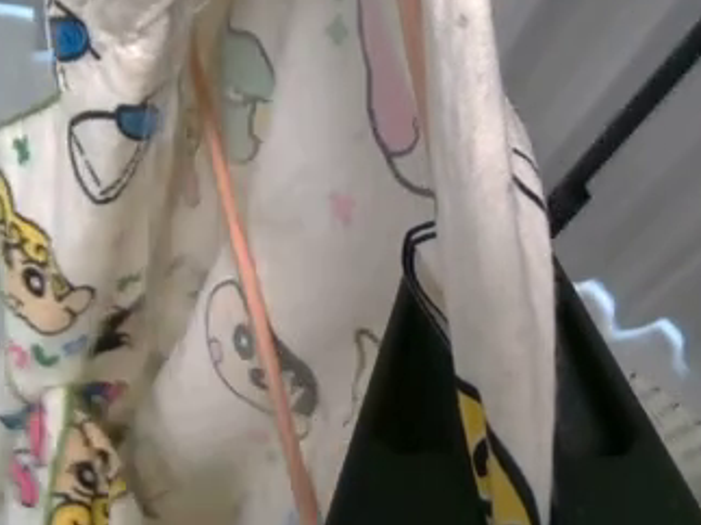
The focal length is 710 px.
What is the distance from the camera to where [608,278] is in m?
1.537

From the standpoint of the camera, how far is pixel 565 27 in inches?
44.97

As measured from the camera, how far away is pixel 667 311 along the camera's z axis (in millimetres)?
1543

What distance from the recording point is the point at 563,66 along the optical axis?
1.195 m

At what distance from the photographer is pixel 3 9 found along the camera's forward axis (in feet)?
4.854

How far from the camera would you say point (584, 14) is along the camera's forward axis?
1117 mm

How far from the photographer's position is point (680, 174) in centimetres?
127.9
